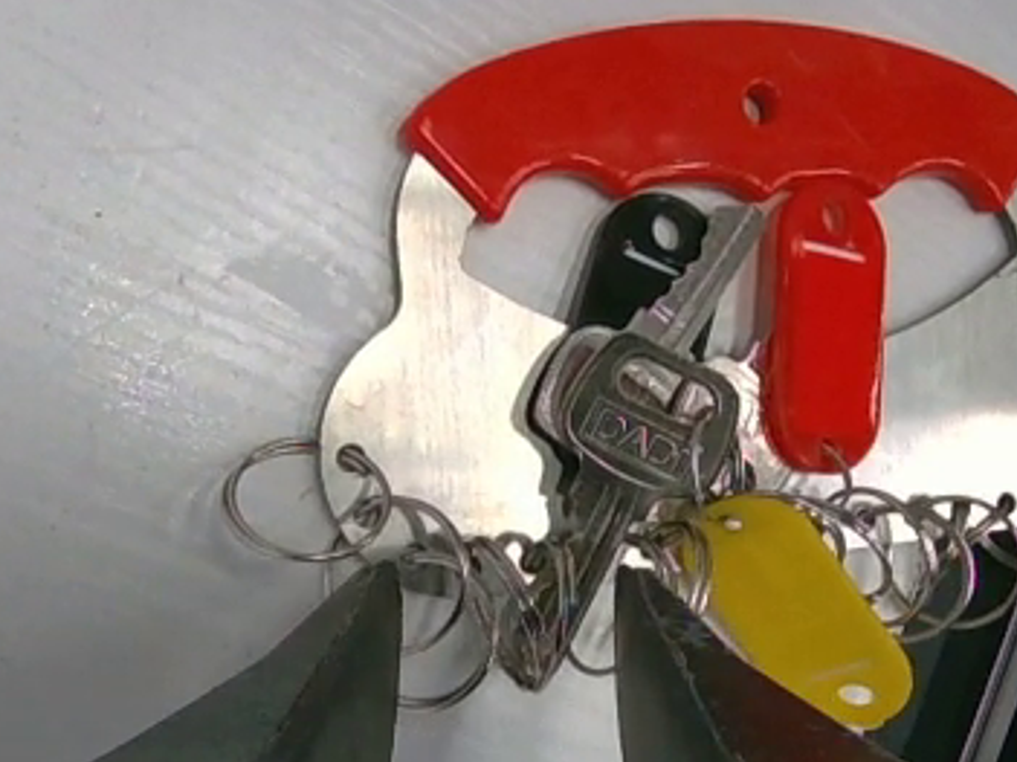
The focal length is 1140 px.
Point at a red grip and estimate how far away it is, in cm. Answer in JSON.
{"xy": [751, 108], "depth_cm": 18.8}
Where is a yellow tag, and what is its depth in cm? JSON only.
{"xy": [789, 604], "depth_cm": 17.5}
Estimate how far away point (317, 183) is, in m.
0.166
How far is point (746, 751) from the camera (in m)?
0.086
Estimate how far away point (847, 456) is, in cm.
18.6
